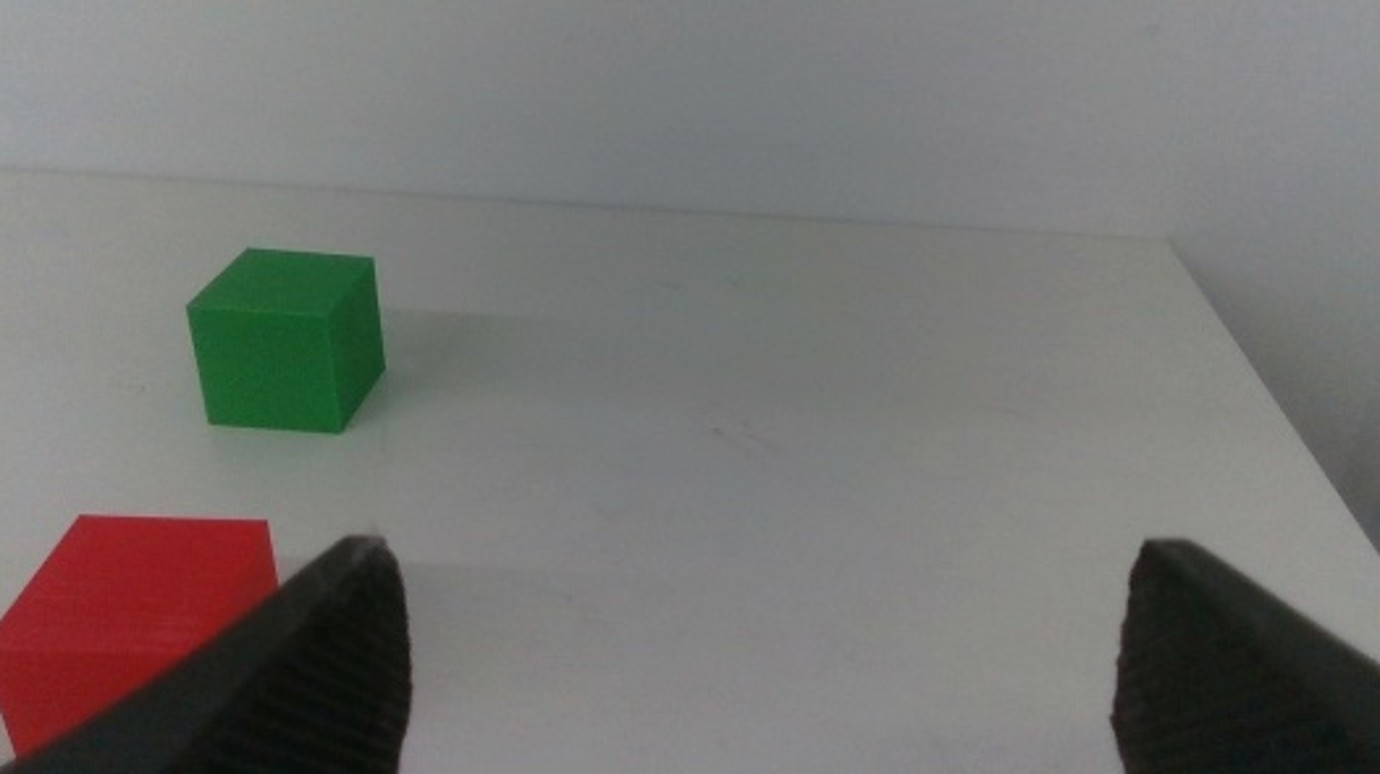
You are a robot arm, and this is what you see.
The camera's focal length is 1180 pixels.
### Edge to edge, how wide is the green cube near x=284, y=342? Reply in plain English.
That'd be about 7.0 cm.

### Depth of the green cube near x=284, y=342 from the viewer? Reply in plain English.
About 42.5 cm.

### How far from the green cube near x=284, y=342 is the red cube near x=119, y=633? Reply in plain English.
I'd say 16.8 cm.

